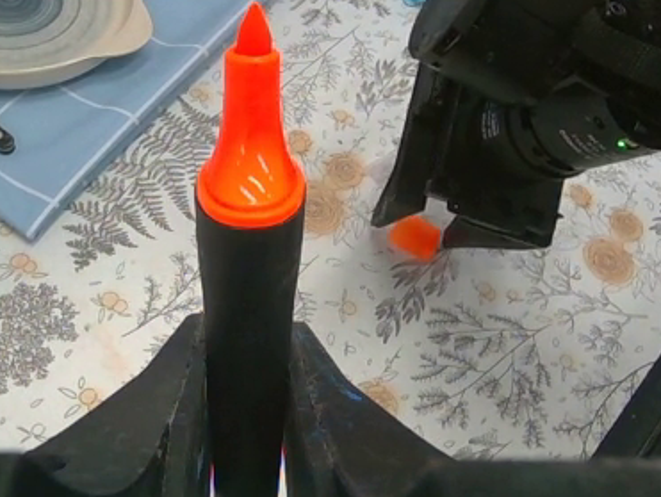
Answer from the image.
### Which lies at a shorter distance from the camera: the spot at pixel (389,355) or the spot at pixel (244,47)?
spot at pixel (244,47)

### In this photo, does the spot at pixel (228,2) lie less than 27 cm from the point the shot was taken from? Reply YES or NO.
NO.

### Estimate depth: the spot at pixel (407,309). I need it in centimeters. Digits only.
46.0

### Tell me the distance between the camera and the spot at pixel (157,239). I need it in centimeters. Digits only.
43.6

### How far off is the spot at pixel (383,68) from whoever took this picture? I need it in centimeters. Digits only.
56.8

